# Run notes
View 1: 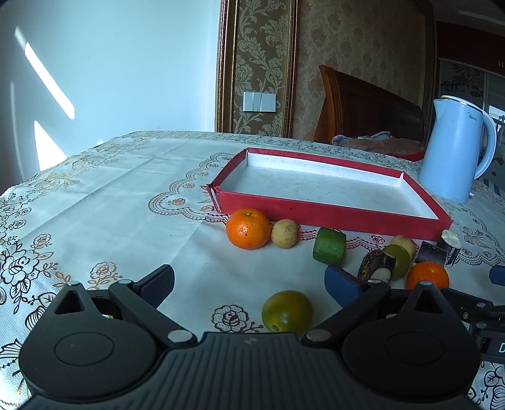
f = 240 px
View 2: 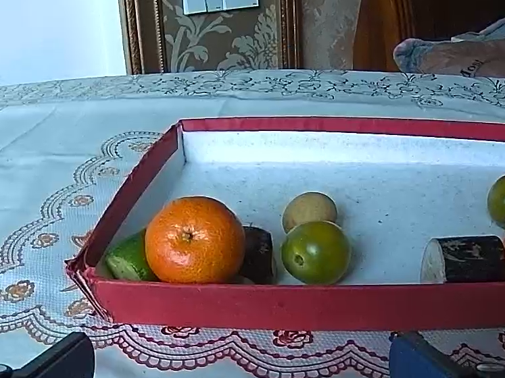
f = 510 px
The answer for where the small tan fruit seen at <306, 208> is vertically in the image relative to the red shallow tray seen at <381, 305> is up.
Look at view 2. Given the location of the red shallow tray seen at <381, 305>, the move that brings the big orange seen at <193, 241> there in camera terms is 80 mm right, 28 mm down and 0 mm forward.
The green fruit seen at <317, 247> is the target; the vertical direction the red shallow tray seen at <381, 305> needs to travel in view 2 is up.
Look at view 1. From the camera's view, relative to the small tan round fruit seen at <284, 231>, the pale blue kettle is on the right.
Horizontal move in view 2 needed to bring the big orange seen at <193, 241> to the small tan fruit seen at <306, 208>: right.
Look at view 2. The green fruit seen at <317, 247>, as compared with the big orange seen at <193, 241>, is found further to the right in the image.
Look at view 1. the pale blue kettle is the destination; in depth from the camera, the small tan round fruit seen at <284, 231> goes farther
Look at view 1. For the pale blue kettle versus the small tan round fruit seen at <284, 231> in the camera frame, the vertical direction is up.
